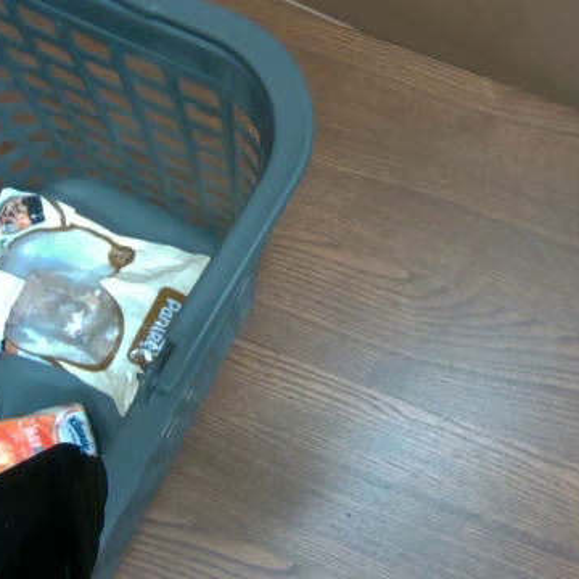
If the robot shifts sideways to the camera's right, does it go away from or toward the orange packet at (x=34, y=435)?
Away from.
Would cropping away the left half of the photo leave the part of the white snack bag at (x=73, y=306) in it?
No.
